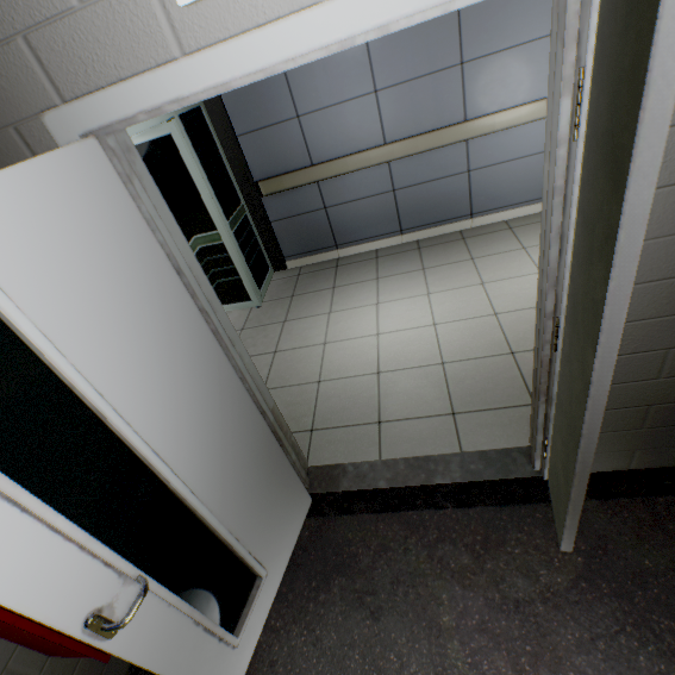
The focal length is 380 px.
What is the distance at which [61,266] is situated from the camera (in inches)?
40.3

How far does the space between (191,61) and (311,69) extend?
10.8 feet

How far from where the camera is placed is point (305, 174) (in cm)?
426

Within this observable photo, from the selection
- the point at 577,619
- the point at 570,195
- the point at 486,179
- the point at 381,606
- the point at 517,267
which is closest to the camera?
the point at 570,195

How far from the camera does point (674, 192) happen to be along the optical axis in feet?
3.77

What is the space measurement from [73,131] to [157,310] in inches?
22.5

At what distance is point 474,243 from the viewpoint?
4242 millimetres

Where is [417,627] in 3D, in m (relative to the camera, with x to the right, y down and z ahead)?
(0.36, 1.31, 1.70)

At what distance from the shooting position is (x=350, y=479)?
2376 mm

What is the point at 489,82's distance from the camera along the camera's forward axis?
3.69 meters

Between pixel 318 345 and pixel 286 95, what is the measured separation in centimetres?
255

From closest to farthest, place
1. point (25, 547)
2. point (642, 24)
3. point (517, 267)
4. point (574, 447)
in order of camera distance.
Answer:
point (642, 24) → point (25, 547) → point (574, 447) → point (517, 267)

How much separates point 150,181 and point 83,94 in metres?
0.36

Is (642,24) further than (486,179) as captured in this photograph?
No

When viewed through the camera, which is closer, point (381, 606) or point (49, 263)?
point (49, 263)

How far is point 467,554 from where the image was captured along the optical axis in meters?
1.88

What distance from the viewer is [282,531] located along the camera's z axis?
6.62 ft

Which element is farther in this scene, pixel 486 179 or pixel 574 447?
pixel 486 179

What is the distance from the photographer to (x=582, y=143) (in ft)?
3.49

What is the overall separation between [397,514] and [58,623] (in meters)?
1.57

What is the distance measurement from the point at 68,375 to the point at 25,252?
33cm

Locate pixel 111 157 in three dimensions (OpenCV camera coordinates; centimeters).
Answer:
(-73, -58, 123)

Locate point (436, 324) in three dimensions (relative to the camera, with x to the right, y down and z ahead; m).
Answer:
(0.86, -0.11, 3.33)
